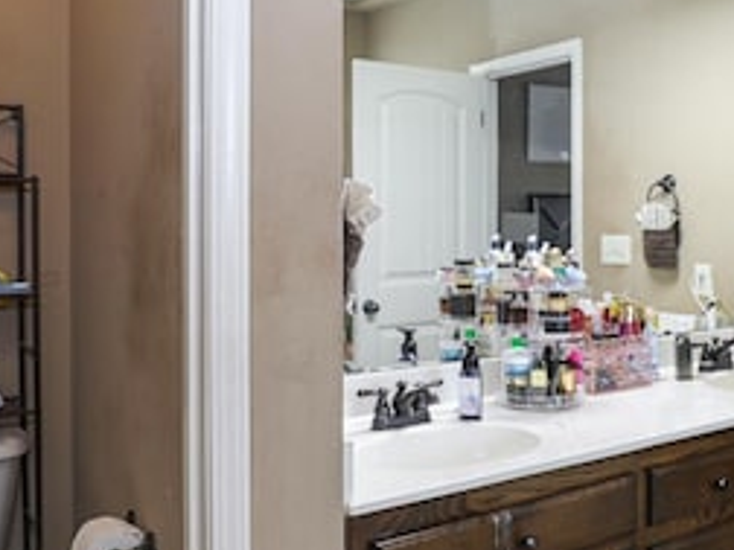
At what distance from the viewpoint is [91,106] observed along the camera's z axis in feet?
8.03

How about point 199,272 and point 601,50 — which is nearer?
point 199,272

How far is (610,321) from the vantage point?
2.39 meters

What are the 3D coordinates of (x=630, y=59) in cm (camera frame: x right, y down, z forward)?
(80, -65, 261)

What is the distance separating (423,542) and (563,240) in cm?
117

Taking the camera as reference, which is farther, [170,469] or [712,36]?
[712,36]

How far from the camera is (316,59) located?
54.3 inches

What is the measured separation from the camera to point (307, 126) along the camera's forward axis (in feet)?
4.54

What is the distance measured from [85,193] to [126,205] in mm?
443

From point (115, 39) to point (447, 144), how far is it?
2.69ft

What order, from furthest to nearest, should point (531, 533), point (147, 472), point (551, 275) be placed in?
1. point (551, 275)
2. point (147, 472)
3. point (531, 533)

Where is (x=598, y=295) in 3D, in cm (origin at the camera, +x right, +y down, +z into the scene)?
(68, 6, 255)

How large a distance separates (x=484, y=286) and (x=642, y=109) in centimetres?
82

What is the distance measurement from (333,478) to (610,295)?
1.37 metres

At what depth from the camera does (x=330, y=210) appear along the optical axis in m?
1.42

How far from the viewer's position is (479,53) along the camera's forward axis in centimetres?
235

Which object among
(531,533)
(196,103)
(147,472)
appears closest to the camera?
(196,103)

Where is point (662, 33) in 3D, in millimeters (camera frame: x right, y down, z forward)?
(917, -750, 2650)

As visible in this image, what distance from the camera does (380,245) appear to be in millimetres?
2241

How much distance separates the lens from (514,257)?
239 cm

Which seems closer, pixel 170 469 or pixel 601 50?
pixel 170 469

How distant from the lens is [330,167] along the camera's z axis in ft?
4.64

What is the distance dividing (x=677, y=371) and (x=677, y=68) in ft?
3.12
